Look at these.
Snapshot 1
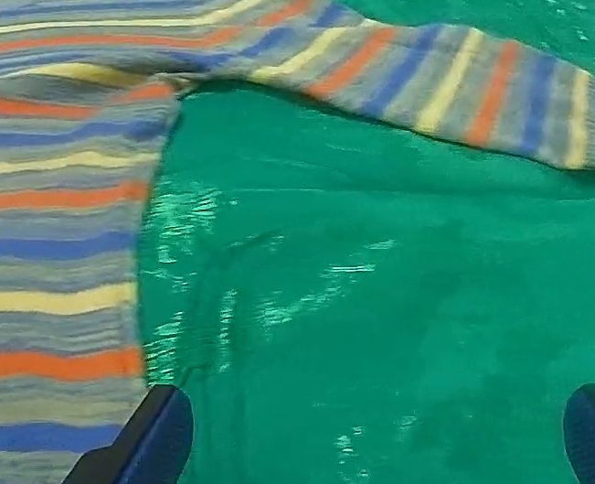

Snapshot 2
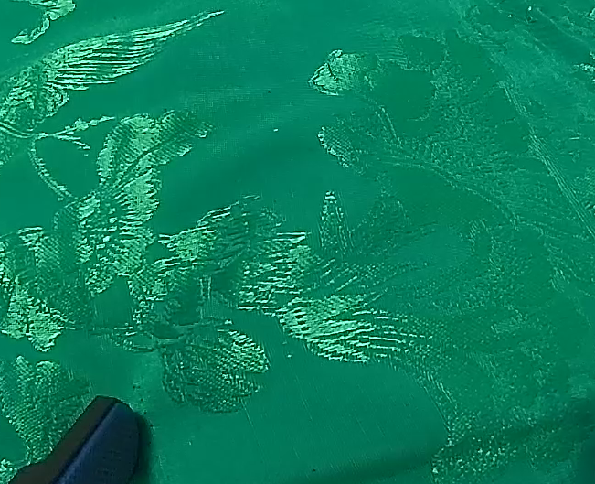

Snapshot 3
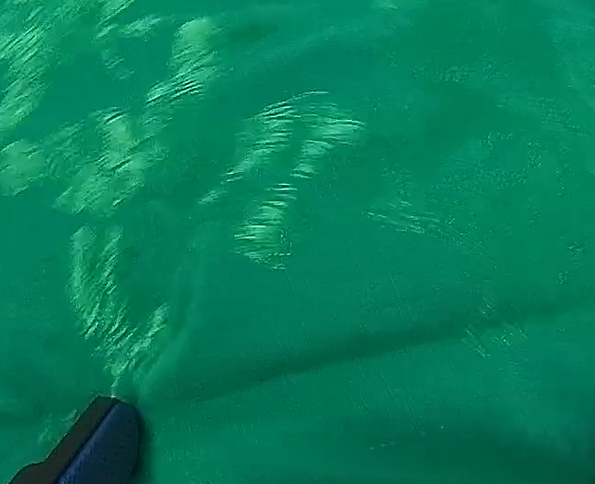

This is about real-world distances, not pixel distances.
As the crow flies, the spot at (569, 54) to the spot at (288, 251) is 9.9 centimeters.
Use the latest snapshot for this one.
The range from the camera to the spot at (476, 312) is 10.3 centimeters.
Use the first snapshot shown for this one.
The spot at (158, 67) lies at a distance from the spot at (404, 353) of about 21.0 centimeters.
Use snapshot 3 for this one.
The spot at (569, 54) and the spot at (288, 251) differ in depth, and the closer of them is the spot at (288, 251).
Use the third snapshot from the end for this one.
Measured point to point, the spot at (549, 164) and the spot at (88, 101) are 25.3 centimeters apart.
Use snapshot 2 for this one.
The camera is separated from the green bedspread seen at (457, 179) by 11.9 centimeters.
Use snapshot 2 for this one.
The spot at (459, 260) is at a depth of 10.6 centimeters.
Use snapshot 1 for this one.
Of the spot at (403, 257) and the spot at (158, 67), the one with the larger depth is the spot at (158, 67).
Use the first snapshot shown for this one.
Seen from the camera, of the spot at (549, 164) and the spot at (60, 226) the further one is the spot at (549, 164).
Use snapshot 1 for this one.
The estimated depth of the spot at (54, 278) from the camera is 20.6 centimeters.
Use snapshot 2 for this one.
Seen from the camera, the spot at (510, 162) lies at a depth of 12.0 centimeters.
